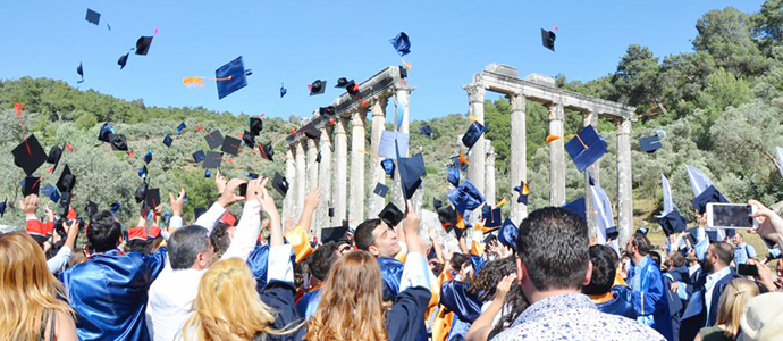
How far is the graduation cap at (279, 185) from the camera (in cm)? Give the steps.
Edges: (273, 175), (288, 190)
Real size ~ 31.6 cm
Size in the image = sqrt((288 - 273)**2 + (190 - 175)**2) = 21 px
Focal length ~ 620 px
Distance = focal length * real size / size in the image = 620 * 31.6 / 21 = 933.0 cm
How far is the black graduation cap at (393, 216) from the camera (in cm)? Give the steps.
Edges: (383, 208), (400, 222)
Real size ~ 23.9 cm
Size in the image = sqrt((400 - 383)**2 + (222 - 208)**2) = 22 px
Distance = focal length * real size / size in the image = 620 * 23.9 / 22 = 673.5 cm
